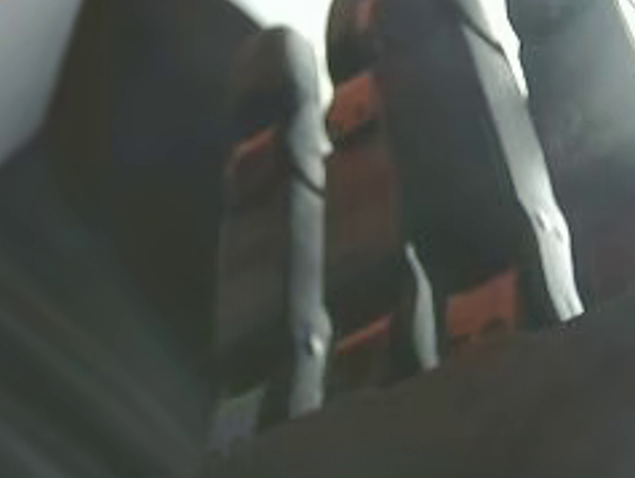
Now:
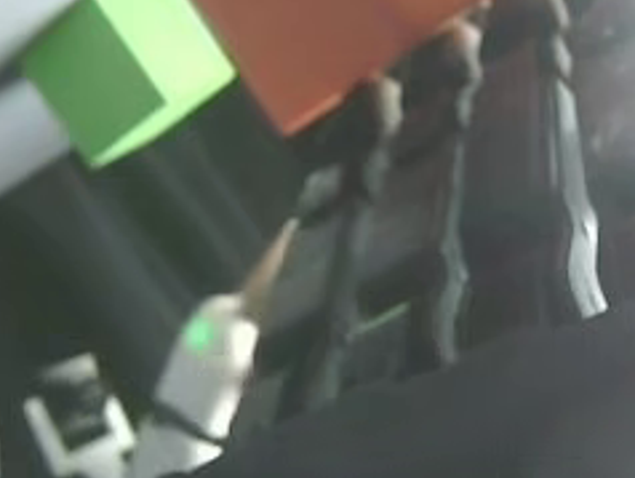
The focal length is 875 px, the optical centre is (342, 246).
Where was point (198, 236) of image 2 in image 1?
[16, 344]
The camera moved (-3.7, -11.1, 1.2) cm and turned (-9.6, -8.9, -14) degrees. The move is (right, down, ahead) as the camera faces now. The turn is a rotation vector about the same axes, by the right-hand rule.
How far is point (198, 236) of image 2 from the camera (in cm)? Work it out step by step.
Match in image 1: (16, 344)
Lens distortion: small
With the camera's turn undone = (16, 344) rotated by (9.6, 8.9, 14) degrees = (166, 135)
Disparity in y = 135 − 236 = -101 px
Pixels from centre = 135 − 246 = -111 px
Depth = (focal length × move down − pixels from centre × move ahead) / disparity = (875 × (-11.1) − (-111) × 1.2) / (-101) = (-9712.5 − (-133.2)) / (-101) = -9579.3 / (-101) = 94.8 cm
